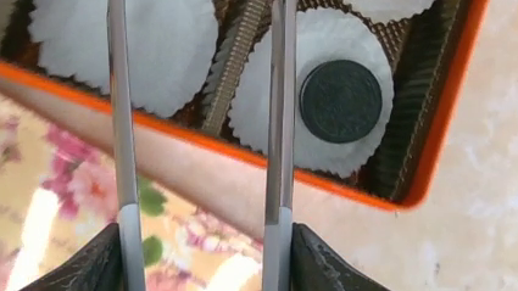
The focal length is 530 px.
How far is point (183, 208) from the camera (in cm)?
28.2
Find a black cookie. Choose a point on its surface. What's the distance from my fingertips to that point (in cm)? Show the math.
Where the fingertips would meet: pixel (210, 234), depth ≈ 14.9 cm
Black cookie: pixel (340, 90), depth ≈ 28.9 cm
Ahead = object depth - fingertip depth = 28.9 - 14.9 = 14.0 cm
Right of the fingertips ≈ 6.7 cm
Down from the fingertips ≈ -5.9 cm
Straight-line distance = √(ahead² + right² + down²) = √(14.0² + 6.7² + (-5.9)²) = 16.6 cm
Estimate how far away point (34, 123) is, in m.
0.264
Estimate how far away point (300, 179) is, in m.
0.246
